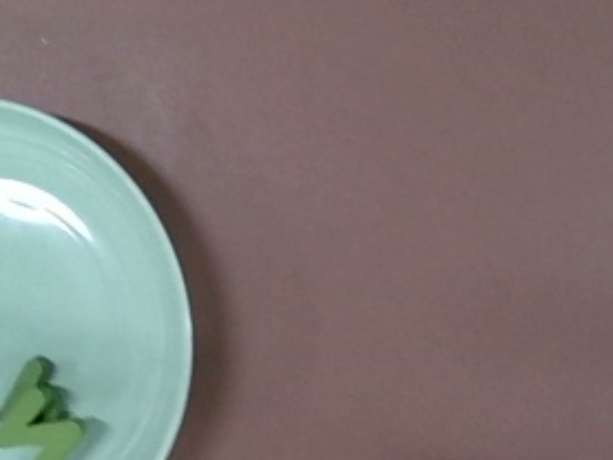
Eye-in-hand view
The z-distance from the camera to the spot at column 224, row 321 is 0.356 metres.
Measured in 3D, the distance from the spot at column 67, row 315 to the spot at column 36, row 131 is 0.078 metres.
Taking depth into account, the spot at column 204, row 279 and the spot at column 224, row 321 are 0.019 metres apart.
